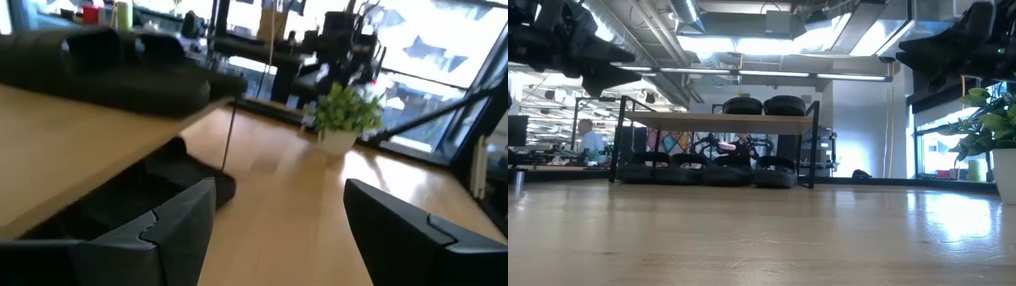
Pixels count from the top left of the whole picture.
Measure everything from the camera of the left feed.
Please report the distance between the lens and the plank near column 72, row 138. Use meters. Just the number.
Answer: 0.207
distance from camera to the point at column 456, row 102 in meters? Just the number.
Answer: 0.656
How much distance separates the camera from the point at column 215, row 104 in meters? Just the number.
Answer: 0.348
